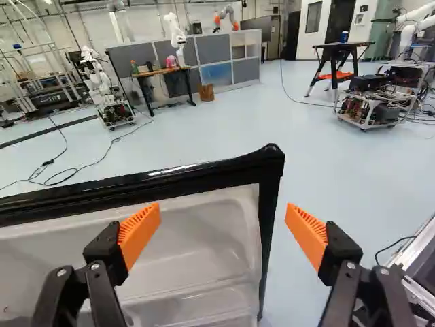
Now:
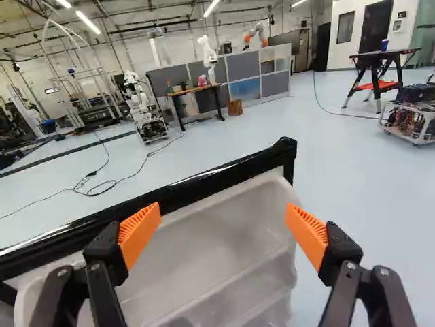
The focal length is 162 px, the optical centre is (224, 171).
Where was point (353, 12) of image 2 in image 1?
[321, 2]
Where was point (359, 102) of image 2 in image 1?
[320, 91]
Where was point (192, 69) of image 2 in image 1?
[158, 48]
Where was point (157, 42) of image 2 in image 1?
[118, 16]
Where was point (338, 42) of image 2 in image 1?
[306, 32]
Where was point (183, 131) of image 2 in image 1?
[152, 116]
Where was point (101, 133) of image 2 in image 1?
[57, 118]
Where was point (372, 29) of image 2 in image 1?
[337, 21]
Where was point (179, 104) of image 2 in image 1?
[146, 87]
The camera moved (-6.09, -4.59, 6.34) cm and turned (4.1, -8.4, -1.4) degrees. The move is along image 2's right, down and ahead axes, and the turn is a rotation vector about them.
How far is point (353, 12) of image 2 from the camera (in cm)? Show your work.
Same point in image 1: (321, 2)
Lens distortion: too large to triangulate
Depth by eye ≈ 571.0 cm
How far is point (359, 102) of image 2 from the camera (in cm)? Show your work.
Same point in image 1: (320, 91)
Lens distortion: small
Corrected for the turn = (320, 91) rotated by (-4.1, 8.4, 1.4) degrees = (353, 100)
Disparity in x = 353 - 359 = -6 px, too small to triangulate
Depth by eye ≈ 299.1 cm
